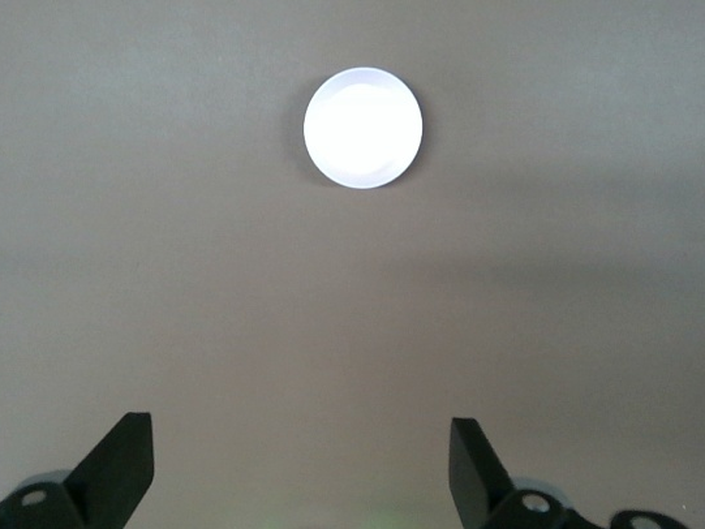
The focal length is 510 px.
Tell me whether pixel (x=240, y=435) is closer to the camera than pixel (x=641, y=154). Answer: no
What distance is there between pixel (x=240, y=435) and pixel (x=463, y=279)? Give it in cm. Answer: 35.0
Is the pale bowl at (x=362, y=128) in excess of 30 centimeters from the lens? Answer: yes
